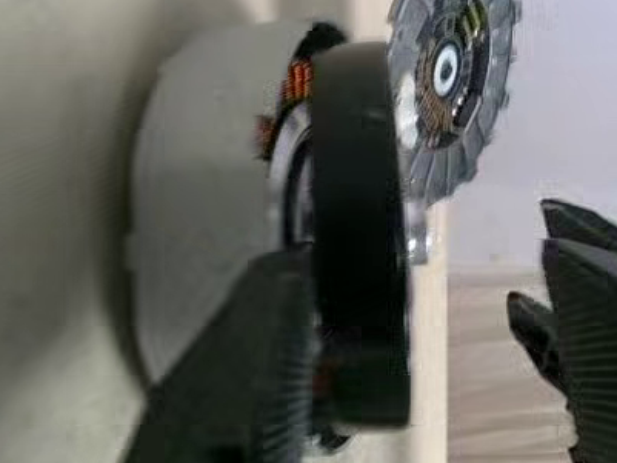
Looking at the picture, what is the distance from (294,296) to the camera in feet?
0.277

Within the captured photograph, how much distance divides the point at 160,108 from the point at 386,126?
4.1 centimetres

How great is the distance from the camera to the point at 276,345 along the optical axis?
7.1 cm

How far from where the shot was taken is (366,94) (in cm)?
10.7

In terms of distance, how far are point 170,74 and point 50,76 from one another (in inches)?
1.00

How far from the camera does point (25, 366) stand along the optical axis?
9.5 cm

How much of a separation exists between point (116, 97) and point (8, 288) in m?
0.040

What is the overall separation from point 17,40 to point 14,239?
29 mm

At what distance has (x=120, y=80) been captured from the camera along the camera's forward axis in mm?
114

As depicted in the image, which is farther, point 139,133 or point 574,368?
point 139,133

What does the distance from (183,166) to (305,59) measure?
3.0cm

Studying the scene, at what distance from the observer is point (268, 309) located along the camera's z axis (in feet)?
0.257

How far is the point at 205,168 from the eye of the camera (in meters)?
0.104

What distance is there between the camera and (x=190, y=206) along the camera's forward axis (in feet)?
0.348

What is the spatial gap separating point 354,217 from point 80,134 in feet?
0.158

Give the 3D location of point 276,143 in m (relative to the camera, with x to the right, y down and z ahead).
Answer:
(-0.005, -0.015, 0.105)

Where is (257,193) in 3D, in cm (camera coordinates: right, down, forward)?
(-0.8, -0.6, 10.1)

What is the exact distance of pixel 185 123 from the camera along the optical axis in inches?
4.24

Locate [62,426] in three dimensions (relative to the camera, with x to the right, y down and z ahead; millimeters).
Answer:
(-39, 31, 102)
